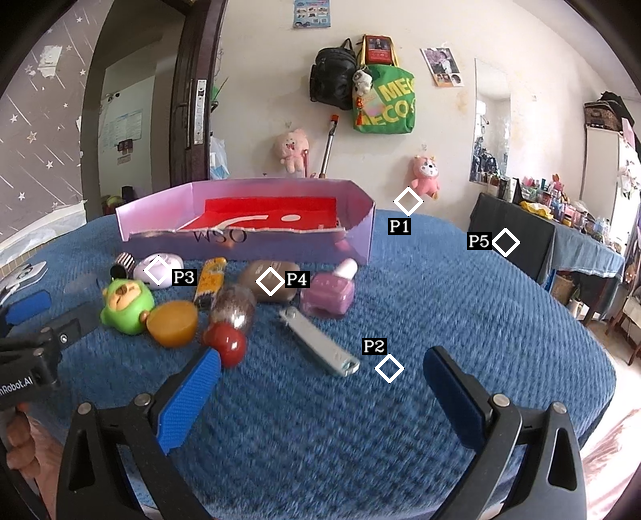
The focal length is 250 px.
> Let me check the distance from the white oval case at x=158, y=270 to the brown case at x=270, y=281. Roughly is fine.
11 centimetres
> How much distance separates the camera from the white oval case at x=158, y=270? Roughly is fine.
18 centimetres
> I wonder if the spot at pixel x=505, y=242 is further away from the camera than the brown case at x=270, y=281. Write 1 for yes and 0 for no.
1
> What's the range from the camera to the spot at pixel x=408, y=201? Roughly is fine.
129 centimetres
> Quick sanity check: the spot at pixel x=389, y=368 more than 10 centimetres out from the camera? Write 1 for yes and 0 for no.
1
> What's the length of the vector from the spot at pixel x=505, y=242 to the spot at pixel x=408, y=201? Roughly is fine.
59 centimetres
